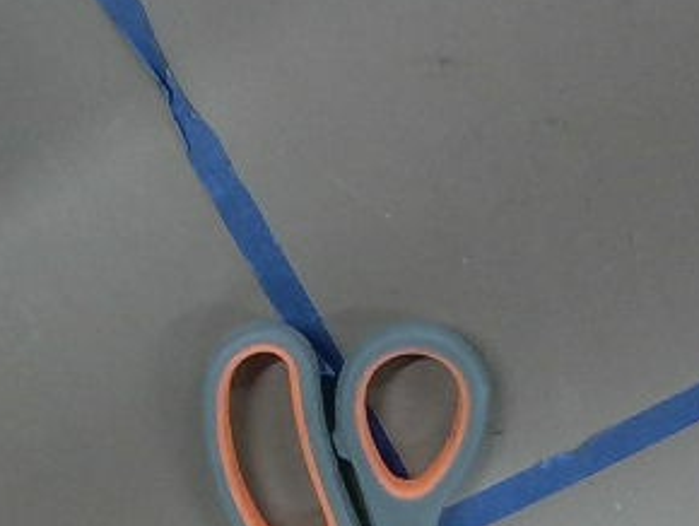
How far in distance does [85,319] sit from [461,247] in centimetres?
10.4

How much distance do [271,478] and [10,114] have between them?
12.3cm

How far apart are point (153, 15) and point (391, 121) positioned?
68 millimetres

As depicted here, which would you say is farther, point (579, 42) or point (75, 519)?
point (75, 519)

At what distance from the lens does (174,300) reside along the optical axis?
11.97 inches

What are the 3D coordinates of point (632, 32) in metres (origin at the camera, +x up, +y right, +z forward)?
(0.058, 0.071, 0.291)

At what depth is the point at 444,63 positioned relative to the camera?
293 mm

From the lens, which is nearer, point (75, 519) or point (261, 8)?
point (261, 8)

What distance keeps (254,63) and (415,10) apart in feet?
0.143

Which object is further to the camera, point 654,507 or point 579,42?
point 654,507

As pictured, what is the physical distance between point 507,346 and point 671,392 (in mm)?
46

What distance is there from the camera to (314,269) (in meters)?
0.302

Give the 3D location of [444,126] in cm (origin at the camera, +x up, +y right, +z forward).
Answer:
(3.5, 2.5, 29.6)

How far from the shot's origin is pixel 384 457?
311 mm

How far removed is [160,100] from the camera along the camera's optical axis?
11.59 inches

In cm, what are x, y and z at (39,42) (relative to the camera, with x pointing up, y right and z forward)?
(5.8, -8.1, 29.2)

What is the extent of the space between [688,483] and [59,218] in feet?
0.612

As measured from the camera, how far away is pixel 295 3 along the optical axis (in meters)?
0.290

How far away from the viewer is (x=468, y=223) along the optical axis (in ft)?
0.985

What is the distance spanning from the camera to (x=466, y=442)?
0.994 feet

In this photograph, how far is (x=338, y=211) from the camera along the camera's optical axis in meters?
0.300
